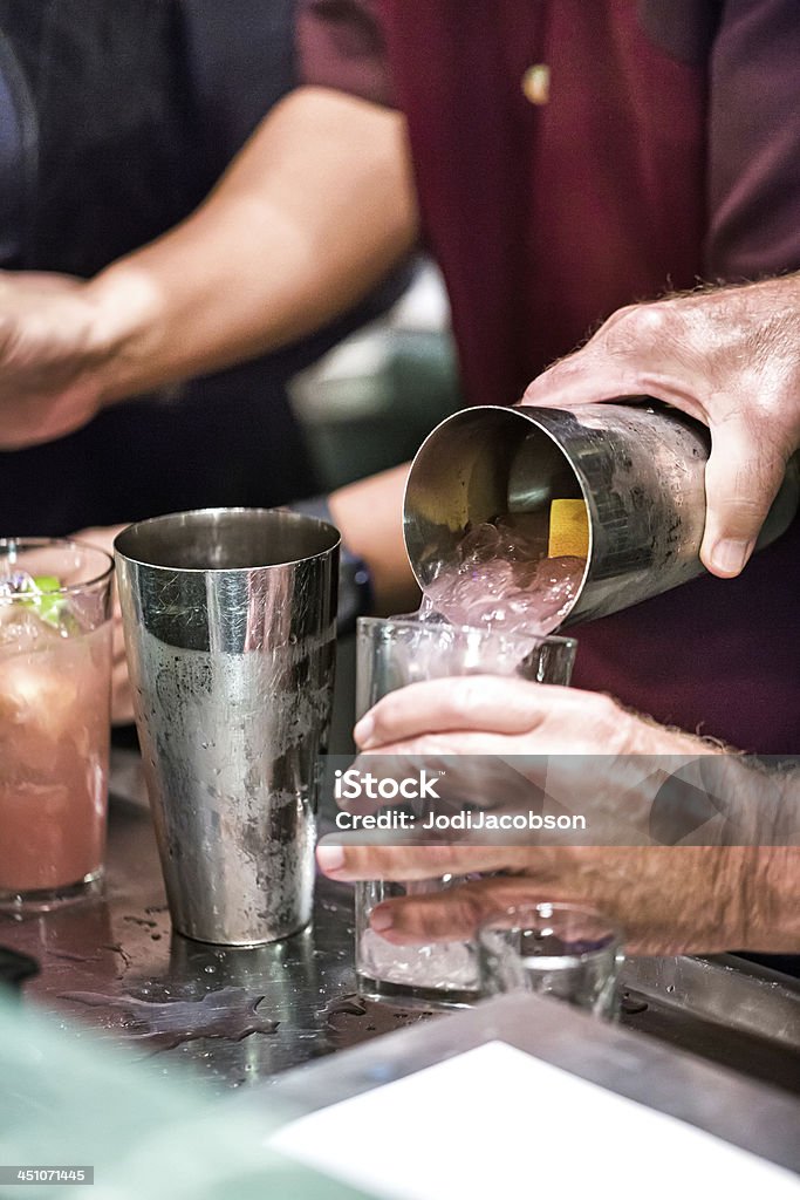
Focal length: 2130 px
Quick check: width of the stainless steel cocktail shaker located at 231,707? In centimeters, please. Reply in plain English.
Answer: The stainless steel cocktail shaker located at 231,707 measures 7.9 centimeters across.
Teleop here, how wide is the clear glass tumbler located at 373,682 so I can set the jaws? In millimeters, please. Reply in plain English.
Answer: In reality, the clear glass tumbler located at 373,682 is 81 millimeters wide.
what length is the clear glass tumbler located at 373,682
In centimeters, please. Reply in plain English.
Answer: The overall length of the clear glass tumbler located at 373,682 works out to 14.6 centimeters.
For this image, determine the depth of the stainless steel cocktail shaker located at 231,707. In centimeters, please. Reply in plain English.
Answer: In camera coordinates, the stainless steel cocktail shaker located at 231,707 has a depth of 86.7 centimeters.
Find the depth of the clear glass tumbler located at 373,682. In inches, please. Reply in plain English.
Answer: The camera is separated from the clear glass tumbler located at 373,682 by 32.4 inches.
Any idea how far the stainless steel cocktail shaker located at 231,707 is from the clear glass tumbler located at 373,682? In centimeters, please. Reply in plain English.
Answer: The estimated distance from the clear glass tumbler located at 373,682 to the stainless steel cocktail shaker located at 231,707 is 7.4 centimeters.
